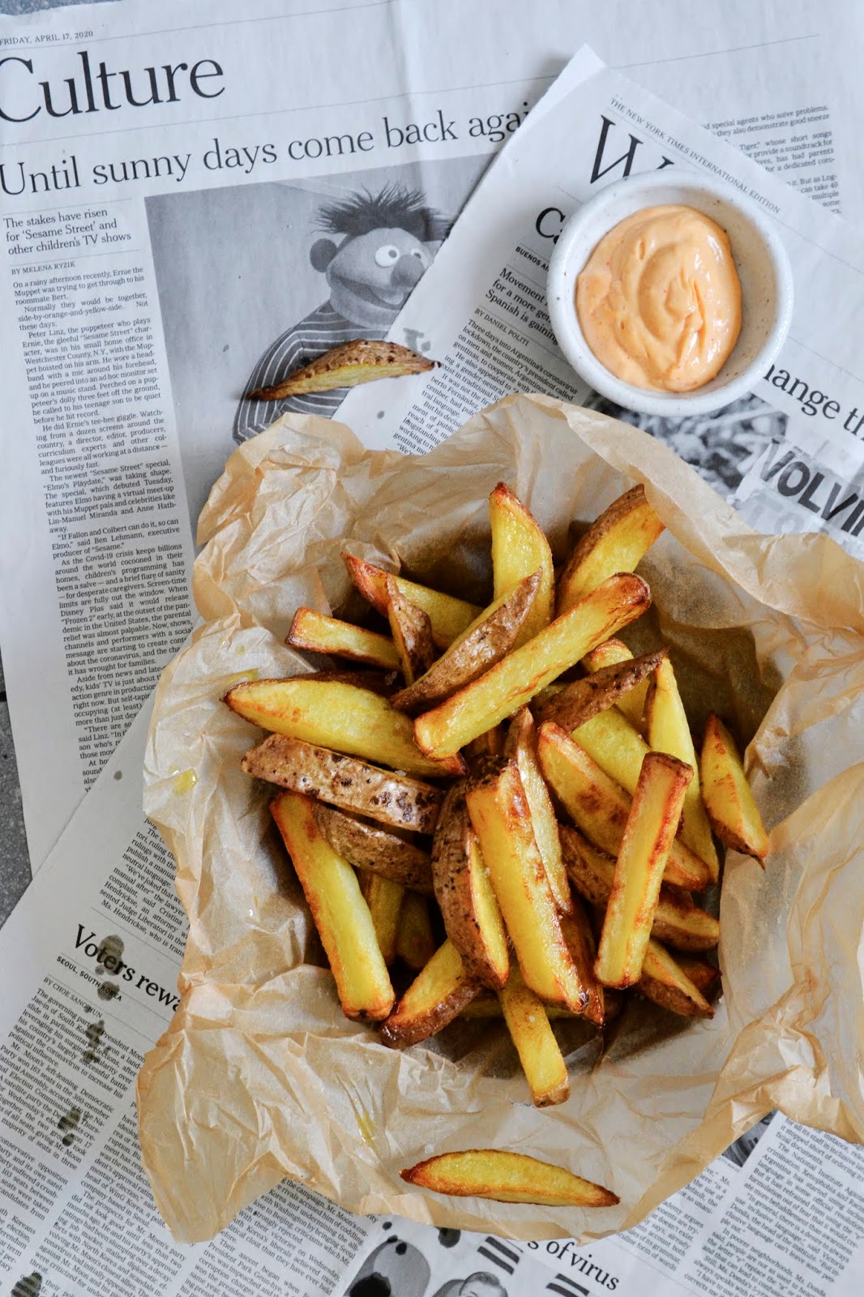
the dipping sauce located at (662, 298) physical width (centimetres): 5.9
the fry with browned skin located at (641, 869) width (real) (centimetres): 1.5
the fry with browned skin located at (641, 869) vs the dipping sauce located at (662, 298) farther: dipping sauce
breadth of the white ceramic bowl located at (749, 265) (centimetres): 8.7
